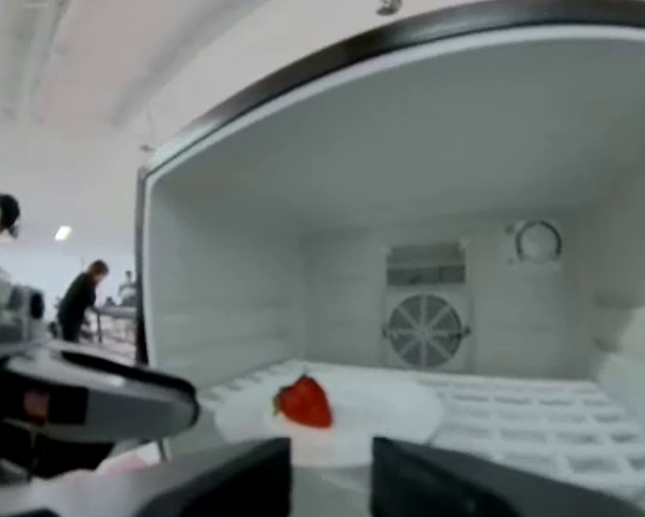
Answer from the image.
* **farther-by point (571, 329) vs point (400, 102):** 0.074 m.
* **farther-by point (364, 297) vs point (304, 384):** 0.172 m.
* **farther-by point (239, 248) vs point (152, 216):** 0.075 m.
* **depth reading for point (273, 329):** 0.320 m.
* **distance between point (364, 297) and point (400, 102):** 0.232 m.
